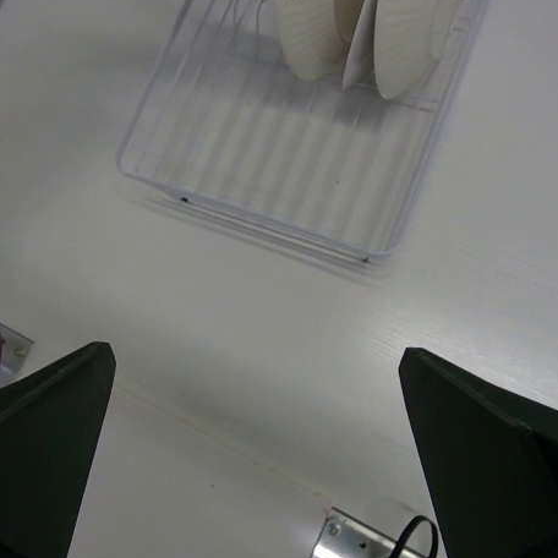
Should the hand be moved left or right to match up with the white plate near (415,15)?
right
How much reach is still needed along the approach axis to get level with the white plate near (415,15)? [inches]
~14.4 inches
